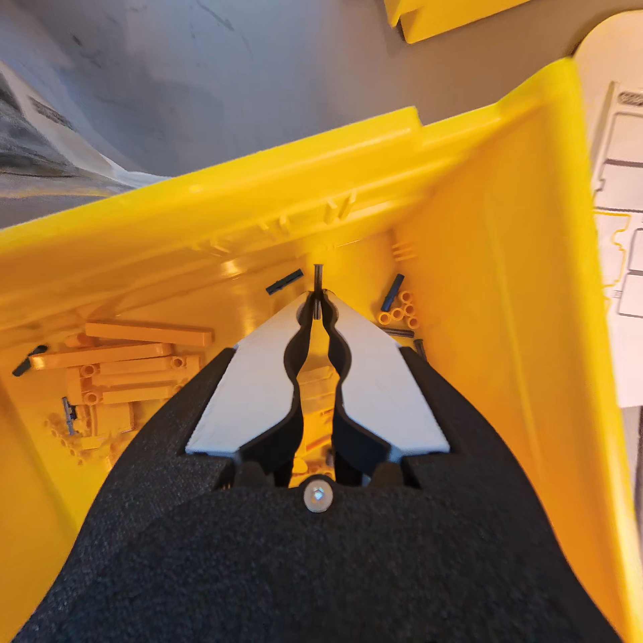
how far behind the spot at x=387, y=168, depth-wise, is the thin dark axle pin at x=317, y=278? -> 6.6 cm
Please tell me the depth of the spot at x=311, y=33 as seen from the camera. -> 14.4 cm
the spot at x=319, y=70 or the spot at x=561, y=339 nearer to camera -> the spot at x=561, y=339
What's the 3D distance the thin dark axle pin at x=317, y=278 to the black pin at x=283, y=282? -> 2.5 cm
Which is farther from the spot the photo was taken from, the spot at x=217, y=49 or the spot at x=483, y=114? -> the spot at x=217, y=49
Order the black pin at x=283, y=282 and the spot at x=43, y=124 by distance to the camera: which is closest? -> the spot at x=43, y=124
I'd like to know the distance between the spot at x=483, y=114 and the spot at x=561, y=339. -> 6.4 cm
